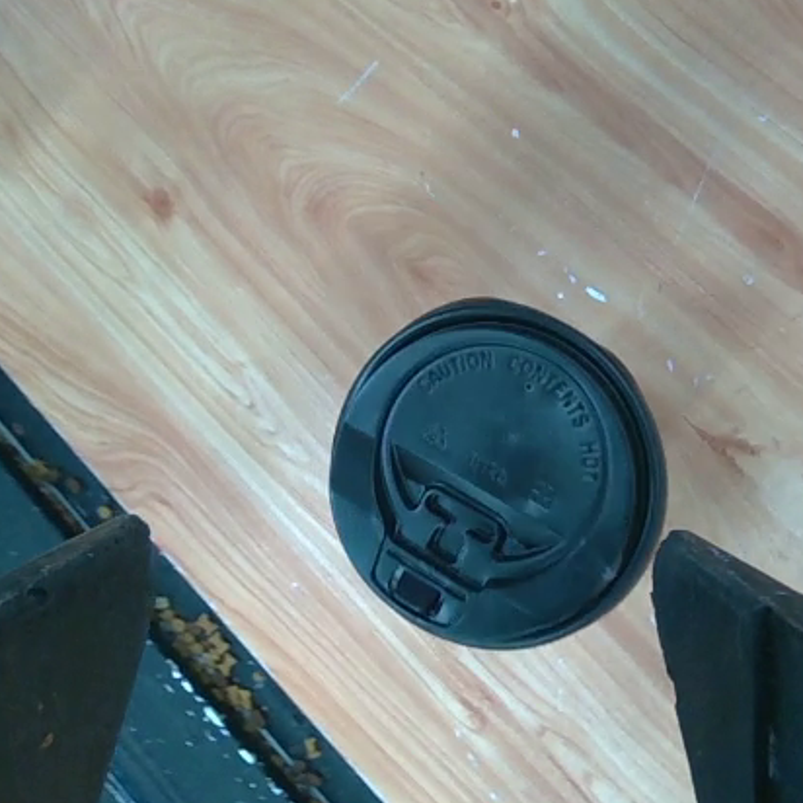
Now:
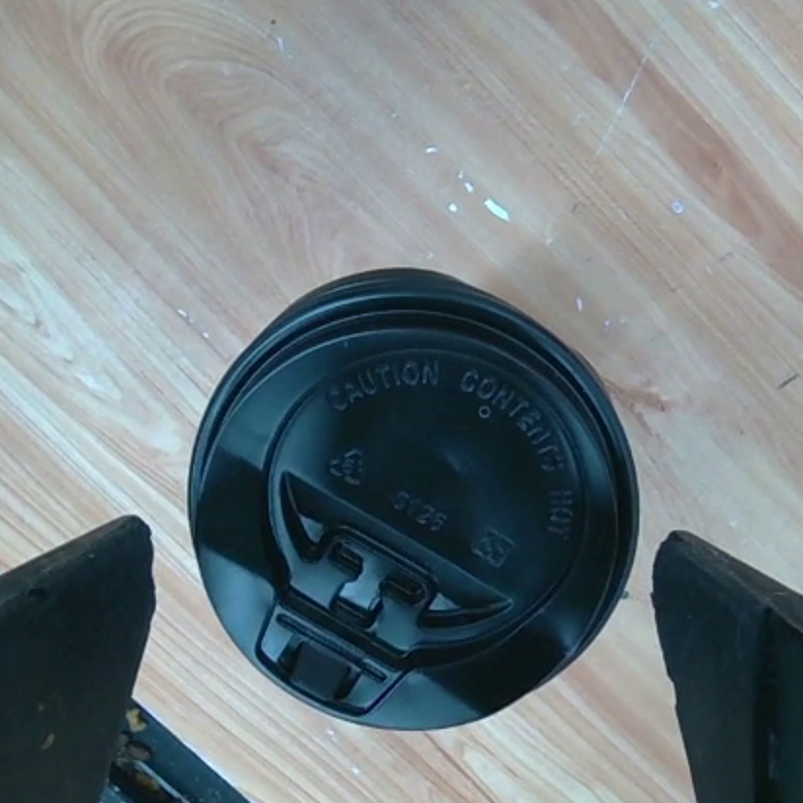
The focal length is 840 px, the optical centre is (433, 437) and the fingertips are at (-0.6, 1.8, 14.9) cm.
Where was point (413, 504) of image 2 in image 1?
[484, 462]
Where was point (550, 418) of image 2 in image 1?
[577, 390]
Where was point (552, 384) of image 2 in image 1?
[581, 367]
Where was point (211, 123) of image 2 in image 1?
[378, 250]
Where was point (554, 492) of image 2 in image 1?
[583, 446]
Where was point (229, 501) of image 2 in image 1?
[351, 459]
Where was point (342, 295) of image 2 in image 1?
[431, 316]
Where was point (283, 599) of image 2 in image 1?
[391, 538]
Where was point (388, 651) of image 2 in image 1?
[469, 580]
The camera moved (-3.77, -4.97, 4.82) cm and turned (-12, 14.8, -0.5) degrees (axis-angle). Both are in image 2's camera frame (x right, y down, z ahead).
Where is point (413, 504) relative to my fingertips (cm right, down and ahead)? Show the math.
Same point in image 1: (484, 462)
Lens distortion: small
Corrected for the turn = (484, 462) rotated by (12, -14.8, 0.5) degrees = (264, 282)
Parallax in y = 282 - 504 = -222 px
Pixels from centre = 282 - 437 = -155 px
Depth = (focal length · move down - pixels from centre · move ahead) / parallax = (840 · (-4.97) - (-155) · 4.82) / (-222) = (-4174.8 - (-747.1)) / (-222) = -3427.7 / (-222) = 15.4 cm
Right of the camera = (x - centre x) · depth / focal length = (413 - 433) · 15.4 / 840 = -0.4 cm
Down from the camera = (y - centre y) · depth / focal length = (504 - 437) · 15.4 / 840 = 1.2 cm
Offset = (right, down, depth) - fingertips = (-0.4, 1.2, 15.4) - (-0.6, 1.8, 14.9) = (0.2, -0.6, 0.5) cm
If I closed now, would that point be between the fingertips? maybe
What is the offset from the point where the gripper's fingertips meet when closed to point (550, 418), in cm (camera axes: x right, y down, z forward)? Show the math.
Same point in image 1: (577, 390)
Lens distortion: small
Corrected for the turn = (577, 390) rotated by (12, -14.8, 0.5) degrees = (360, 210)
Parallax in y = 210 - 418 = -208 px
Pixels from centre = 210 - 437 = -227 px
Depth = (focal length · move down - pixels from centre · move ahead) / parallax = (840 · (-4.97) - (-227) · 4.82) / (-208) = (-4174.8 - (-1094.14)) / (-208) = -3080.66 / (-208) = 14.8 cm
Right of the camera = (x - centre x) · depth / focal length = (550 - 433) · 14.8 / 840 = 2.1 cm
Down from the camera = (y - centre y) · depth / focal length = (418 - 437) · 14.8 / 840 = -0.3 cm
Offset = (right, down, depth) - fingertips = (2.1, -0.3, 14.8) - (-0.6, 1.8, 14.9) = (2.7, -2.1, -0.1) cm
If I closed now, would that point be between the fingertips? no
